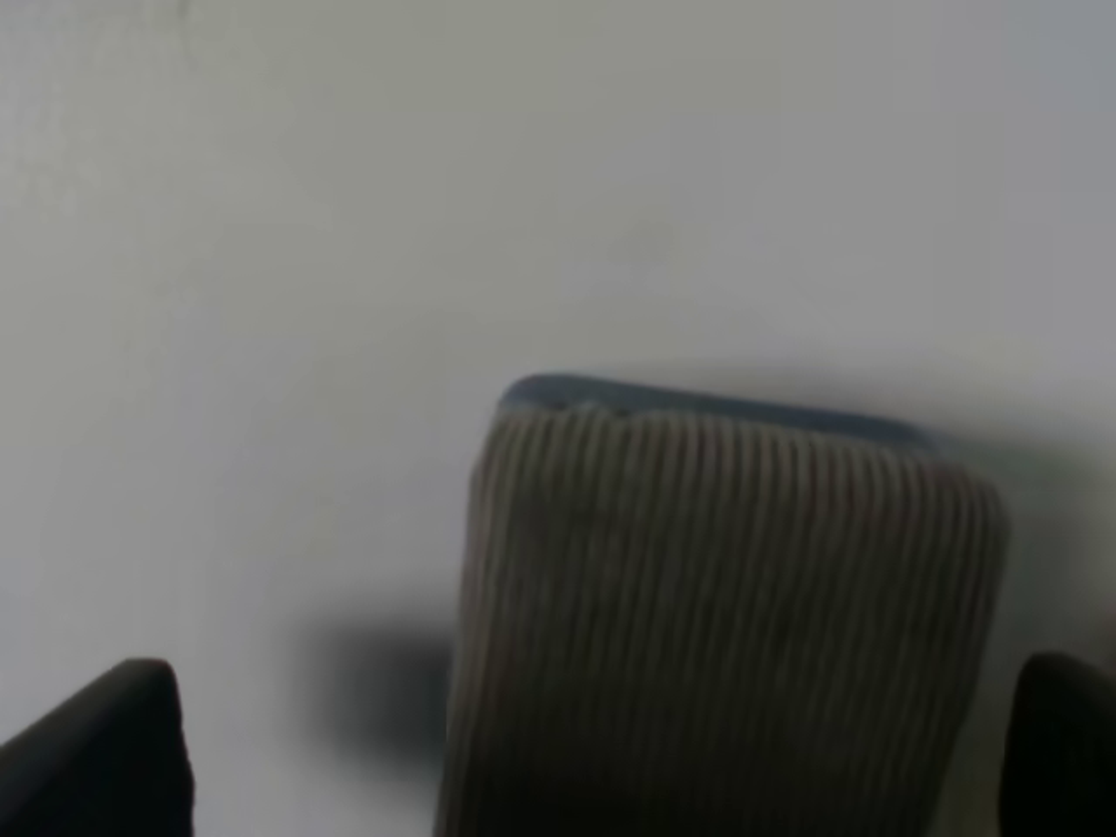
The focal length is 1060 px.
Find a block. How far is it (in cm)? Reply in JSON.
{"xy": [724, 611], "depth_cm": 10.9}
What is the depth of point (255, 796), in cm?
14.5
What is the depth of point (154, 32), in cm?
11.4
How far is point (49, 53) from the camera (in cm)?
11.4
